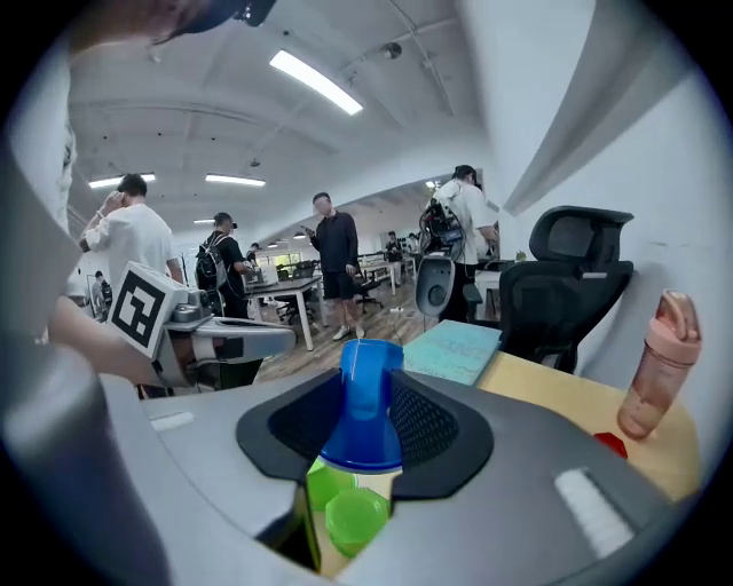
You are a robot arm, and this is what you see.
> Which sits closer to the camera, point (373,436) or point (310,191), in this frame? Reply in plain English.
That would be point (373,436).
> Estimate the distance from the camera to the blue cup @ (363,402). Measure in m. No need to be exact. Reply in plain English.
About 0.1 meters from the camera.
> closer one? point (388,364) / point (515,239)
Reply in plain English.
That would be point (388,364).
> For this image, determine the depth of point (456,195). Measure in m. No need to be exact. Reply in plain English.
Approximately 1.0 meters.
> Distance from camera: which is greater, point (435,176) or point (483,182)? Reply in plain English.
Point (435,176) is more distant.
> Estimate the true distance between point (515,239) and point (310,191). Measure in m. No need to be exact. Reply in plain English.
4.3 meters or so.
